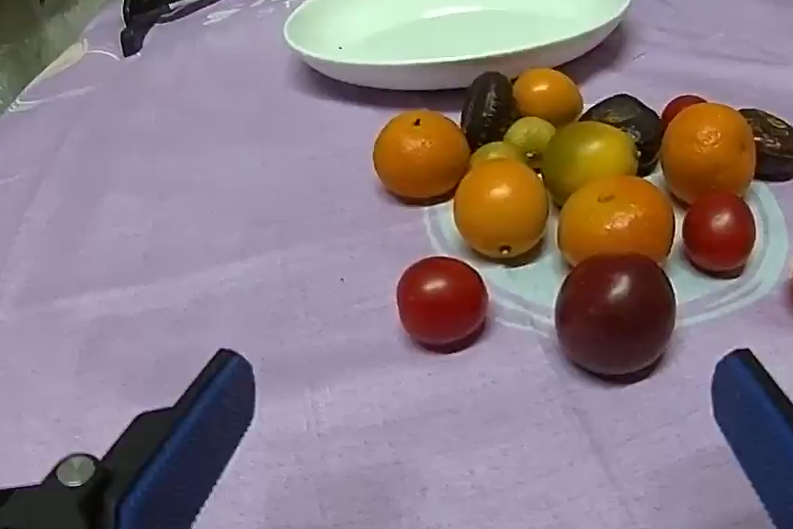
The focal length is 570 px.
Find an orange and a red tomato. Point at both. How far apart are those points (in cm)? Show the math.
Orange: pixel (616, 215), depth ≈ 19.0 cm
Red tomato: pixel (442, 294), depth ≈ 17.8 cm
Gap across the image ≈ 6.4 cm
Depth gap = 19.0 − 17.8 = 1.2 cm
Straight-line distance = √(gap across the image² + depth gap²) = √(6.4² + 1.2²) = 6.5 cm
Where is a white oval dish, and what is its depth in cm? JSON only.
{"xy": [426, 24], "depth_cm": 43.3}
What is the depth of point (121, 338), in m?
0.196
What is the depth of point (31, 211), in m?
0.270
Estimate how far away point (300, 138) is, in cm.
31.0
